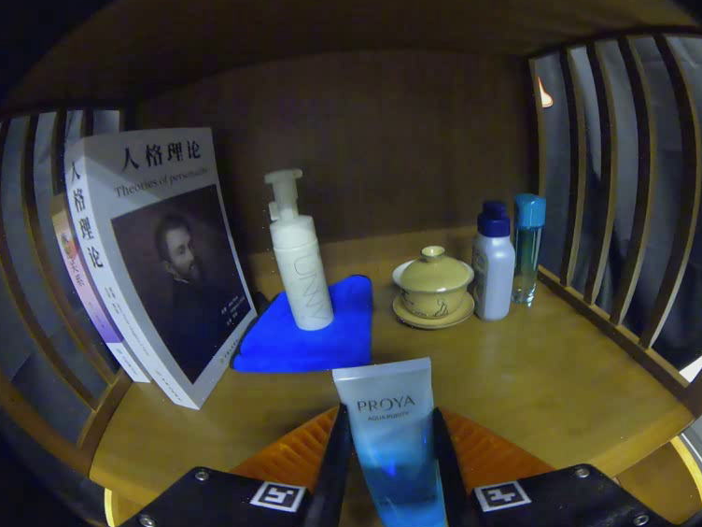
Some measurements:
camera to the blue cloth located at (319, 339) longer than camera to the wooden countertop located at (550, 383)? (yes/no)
yes
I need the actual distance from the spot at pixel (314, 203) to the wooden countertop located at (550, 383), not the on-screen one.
Approximately 0.33m.
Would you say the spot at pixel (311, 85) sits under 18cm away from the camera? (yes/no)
no
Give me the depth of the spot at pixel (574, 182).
Its depth is about 0.26m.
